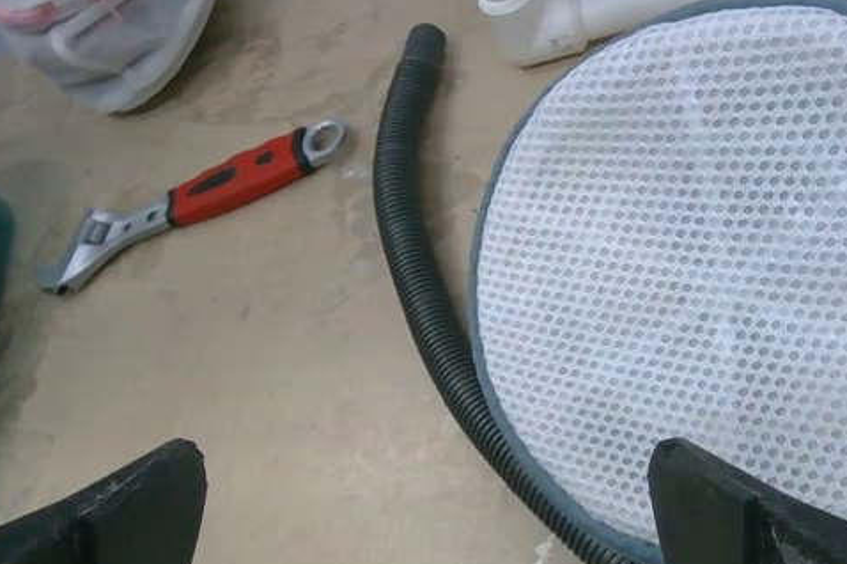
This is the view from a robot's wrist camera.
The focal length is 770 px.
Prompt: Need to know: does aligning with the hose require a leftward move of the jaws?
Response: Yes

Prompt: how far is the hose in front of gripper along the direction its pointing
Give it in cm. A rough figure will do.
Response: 25 cm

